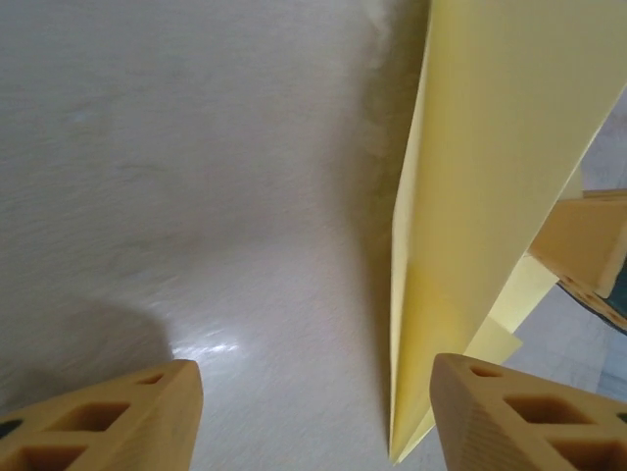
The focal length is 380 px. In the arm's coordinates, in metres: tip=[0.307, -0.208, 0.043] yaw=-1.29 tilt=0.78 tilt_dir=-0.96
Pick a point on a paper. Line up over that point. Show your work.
Paper: pixel (523, 78)
Where the gripper would land: (250, 333)
Offset right in the image ~ 0.070 m
Offset up in the image ~ 0.073 m
Image right, in the arm's axes = (cos(yaw), sin(yaw)) = (cos(-1.29), sin(-1.29)) = (0.277, -0.961)
Image up, in the arm's axes = (-sin(yaw), cos(yaw)) = (0.961, 0.277)
Move = offset right * image right + offset up * image up = 0.070 * (0.277, -0.961) + 0.073 * (0.961, 0.277) = (0.090, -0.047) m
New position = tip + move = (0.307, -0.208) + (0.090, -0.047) = (0.397, -0.255) m
Length of the move = sqrt(0.090**2 + (-0.047)**2) = 0.102 m
Already lined up (within 0.02 m)? 0.102 >= 0.02, so no
